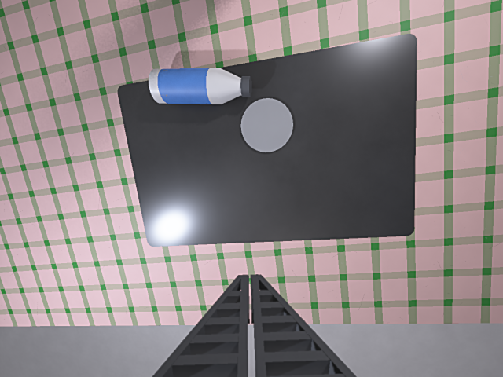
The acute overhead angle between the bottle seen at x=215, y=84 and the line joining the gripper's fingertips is 3 deg.
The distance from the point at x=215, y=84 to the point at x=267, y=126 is 0.107 metres.
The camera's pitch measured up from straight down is 14 deg.
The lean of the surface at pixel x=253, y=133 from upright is 90 deg.
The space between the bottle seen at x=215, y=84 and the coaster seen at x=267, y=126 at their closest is 0.015 metres.
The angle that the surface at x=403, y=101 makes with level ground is 0 deg.
